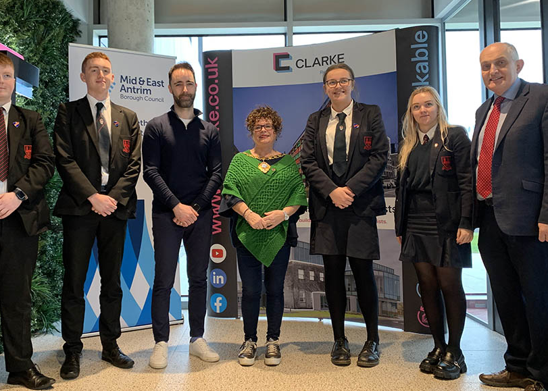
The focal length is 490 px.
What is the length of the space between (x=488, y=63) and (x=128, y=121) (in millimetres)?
2057

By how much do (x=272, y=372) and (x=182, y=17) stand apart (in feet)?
11.7

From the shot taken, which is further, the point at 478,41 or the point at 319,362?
the point at 478,41

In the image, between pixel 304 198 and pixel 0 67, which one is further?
pixel 304 198

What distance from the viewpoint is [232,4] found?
4.88m

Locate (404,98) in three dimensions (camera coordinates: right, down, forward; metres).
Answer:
(0.97, -0.73, 3.72)

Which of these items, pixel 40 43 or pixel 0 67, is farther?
pixel 40 43

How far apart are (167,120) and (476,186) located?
1.82 metres

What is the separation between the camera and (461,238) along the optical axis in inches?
105

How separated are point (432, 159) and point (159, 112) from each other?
213 centimetres

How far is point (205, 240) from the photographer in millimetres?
3014

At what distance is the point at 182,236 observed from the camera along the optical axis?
2989 millimetres

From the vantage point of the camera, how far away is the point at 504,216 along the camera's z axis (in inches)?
95.7

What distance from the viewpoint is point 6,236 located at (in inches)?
95.8

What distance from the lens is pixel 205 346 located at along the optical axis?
120 inches

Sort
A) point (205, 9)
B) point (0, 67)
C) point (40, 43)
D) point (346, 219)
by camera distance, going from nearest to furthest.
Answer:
point (0, 67) < point (346, 219) < point (40, 43) < point (205, 9)

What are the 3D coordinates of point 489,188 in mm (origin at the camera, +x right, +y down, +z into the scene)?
(1102, -39, 2575)

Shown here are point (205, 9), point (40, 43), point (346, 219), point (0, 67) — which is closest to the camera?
point (0, 67)

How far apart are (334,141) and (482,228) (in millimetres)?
949

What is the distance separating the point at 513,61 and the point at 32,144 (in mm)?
2562

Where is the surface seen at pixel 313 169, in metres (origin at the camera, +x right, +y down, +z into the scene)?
(0.23, -0.16, 2.96)

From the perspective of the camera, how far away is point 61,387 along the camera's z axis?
259 centimetres

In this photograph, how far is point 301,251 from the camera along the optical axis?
4.07 meters
